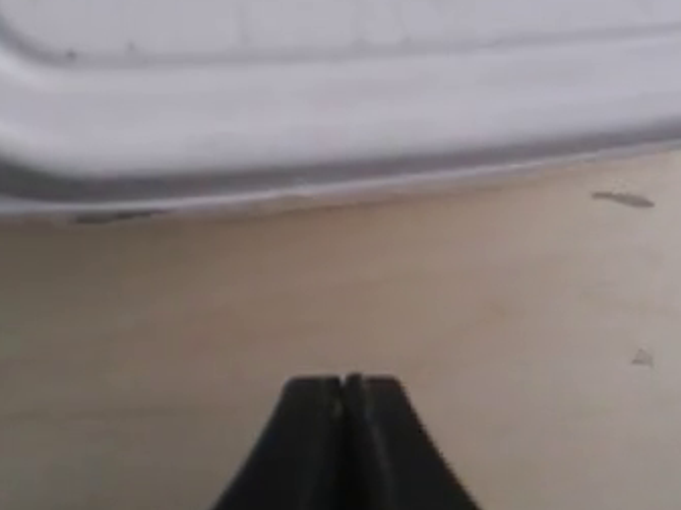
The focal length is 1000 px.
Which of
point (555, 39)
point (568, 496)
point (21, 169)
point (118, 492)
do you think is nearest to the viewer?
point (21, 169)

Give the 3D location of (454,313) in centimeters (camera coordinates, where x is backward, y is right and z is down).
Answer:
(-19.4, 2.2, 1.1)

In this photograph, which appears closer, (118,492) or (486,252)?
(118,492)

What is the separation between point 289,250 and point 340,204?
0.044ft

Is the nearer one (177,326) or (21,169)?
(21,169)

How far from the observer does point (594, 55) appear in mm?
134

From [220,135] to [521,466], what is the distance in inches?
4.19

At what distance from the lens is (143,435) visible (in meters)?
0.174

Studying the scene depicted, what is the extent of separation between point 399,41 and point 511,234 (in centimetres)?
8.1

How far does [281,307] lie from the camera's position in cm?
18.5

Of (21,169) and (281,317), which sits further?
(281,317)

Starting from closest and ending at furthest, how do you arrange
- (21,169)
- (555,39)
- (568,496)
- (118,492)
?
(21,169)
(555,39)
(118,492)
(568,496)

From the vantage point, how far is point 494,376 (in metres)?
0.195

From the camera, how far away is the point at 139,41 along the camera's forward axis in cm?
11.8

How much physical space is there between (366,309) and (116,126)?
0.085m

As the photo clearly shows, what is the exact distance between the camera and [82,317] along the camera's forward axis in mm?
174

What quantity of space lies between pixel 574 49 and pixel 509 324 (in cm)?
7.6

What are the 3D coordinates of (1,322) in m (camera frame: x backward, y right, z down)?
(-0.170, -0.057, 0.011)

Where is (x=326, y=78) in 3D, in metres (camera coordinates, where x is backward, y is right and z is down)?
(-0.121, -0.002, -0.022)

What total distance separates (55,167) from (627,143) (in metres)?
0.075

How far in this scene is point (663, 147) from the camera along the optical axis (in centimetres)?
14.1

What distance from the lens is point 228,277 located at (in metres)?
0.183

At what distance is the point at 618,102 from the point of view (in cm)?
13.3
